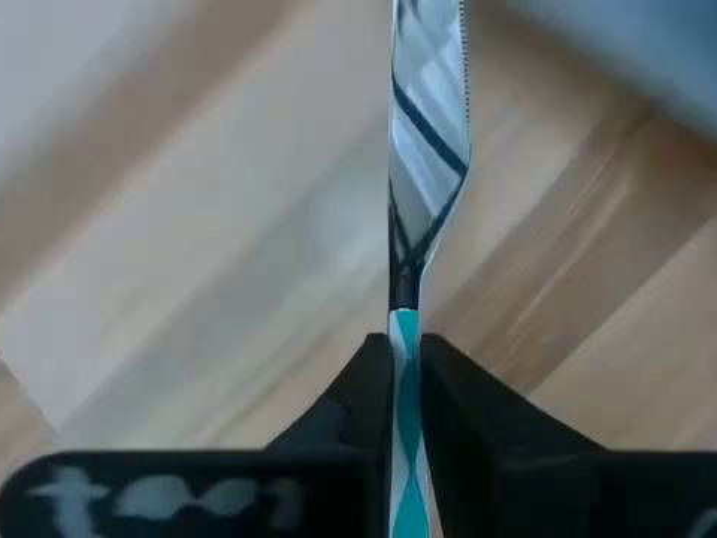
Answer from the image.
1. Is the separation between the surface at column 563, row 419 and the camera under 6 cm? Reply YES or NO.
NO
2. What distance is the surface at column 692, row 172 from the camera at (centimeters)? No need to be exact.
13 cm
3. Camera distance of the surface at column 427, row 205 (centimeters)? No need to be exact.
11 cm
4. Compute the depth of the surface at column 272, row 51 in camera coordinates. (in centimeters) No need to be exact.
15 cm
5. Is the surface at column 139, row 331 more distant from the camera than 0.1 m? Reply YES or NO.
YES
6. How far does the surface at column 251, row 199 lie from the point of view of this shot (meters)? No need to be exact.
0.15 m
